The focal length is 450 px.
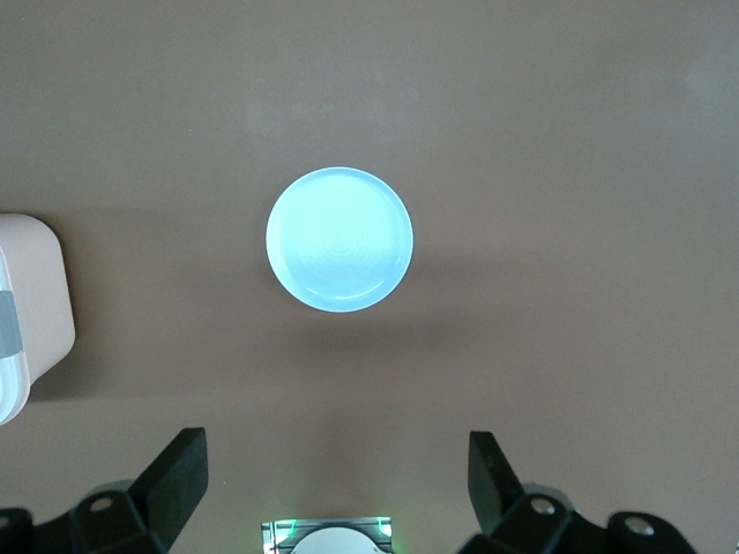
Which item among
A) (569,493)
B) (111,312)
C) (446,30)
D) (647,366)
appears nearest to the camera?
(446,30)

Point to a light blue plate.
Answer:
(338, 239)

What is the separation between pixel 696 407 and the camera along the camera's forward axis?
2.187 feet

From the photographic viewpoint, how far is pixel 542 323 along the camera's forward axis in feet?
2.047

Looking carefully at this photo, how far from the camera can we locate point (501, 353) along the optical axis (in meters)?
0.631

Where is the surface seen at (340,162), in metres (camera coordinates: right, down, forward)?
(-0.041, -0.147, 0.562)

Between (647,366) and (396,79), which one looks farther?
(647,366)

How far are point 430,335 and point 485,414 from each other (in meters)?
0.152

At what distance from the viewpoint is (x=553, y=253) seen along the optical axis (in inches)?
23.68

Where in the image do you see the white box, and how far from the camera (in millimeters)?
(28, 307), 471 millimeters

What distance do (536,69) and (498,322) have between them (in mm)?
328

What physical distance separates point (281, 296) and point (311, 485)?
29.6 centimetres

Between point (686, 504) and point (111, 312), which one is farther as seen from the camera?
point (686, 504)

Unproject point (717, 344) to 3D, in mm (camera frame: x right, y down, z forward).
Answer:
(503, 96, 644)

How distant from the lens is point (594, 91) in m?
0.556

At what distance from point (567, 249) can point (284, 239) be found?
0.378 m

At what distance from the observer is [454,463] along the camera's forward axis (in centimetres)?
66.9

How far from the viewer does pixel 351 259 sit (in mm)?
589

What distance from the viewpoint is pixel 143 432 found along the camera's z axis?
634mm
